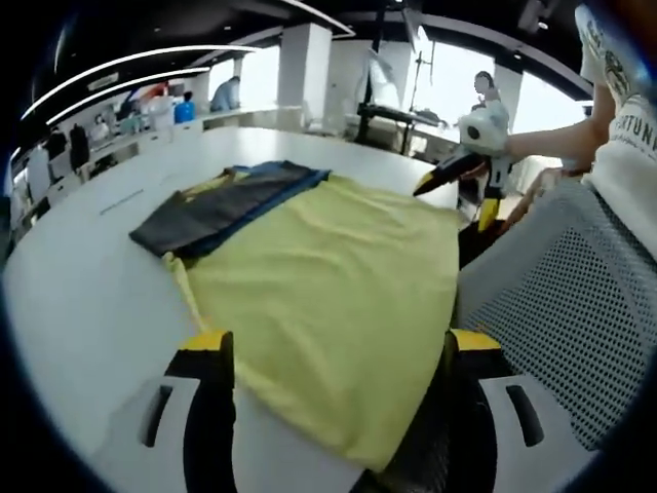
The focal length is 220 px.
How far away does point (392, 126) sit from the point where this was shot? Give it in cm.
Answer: Maybe 182.2 cm.
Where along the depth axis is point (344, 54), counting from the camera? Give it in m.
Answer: Estimated at 3.266 m.
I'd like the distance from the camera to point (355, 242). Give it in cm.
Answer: It's about 24.5 cm away.
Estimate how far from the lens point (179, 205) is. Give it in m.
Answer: Somewhere near 0.268 m.
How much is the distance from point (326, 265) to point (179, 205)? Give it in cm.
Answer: My estimate is 25.3 cm.
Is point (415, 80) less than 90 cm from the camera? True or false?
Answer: False
